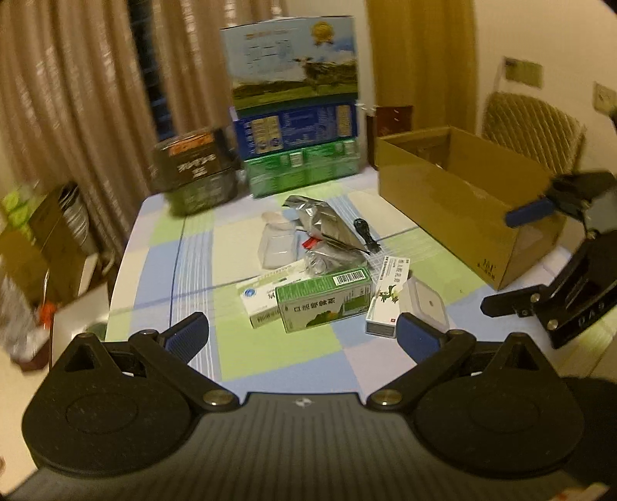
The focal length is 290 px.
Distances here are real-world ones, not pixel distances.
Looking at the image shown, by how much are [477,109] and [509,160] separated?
0.618 metres

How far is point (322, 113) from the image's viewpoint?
1.886 ft

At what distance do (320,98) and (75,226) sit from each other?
1388 millimetres

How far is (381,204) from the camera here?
569mm

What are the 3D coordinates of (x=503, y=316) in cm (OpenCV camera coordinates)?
(26.6, 9.9, 31.3)

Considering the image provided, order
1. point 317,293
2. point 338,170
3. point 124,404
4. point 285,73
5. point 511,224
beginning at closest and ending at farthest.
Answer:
point 124,404
point 511,224
point 317,293
point 285,73
point 338,170

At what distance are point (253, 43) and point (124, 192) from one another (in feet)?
4.024

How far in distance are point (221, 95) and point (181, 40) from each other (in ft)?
1.292

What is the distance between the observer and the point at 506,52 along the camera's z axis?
626mm

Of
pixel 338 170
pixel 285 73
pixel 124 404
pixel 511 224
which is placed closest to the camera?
pixel 124 404

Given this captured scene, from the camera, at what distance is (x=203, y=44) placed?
3.446 feet

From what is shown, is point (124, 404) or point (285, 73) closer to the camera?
point (124, 404)

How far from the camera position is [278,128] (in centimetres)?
56.2

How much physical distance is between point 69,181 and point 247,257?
4.423 feet

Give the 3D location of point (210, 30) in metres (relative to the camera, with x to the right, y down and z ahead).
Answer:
(-0.468, -1.034, 1.047)

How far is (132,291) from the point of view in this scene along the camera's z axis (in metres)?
0.454

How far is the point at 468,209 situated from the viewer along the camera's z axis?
35.0cm

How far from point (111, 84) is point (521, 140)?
172.4cm

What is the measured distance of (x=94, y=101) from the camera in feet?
3.156

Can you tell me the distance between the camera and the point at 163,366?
0.221 ft

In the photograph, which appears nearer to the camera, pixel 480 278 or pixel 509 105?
pixel 480 278

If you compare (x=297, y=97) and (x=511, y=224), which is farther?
(x=297, y=97)

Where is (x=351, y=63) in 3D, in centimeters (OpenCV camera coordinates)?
(9.4, -38.6, 52.2)
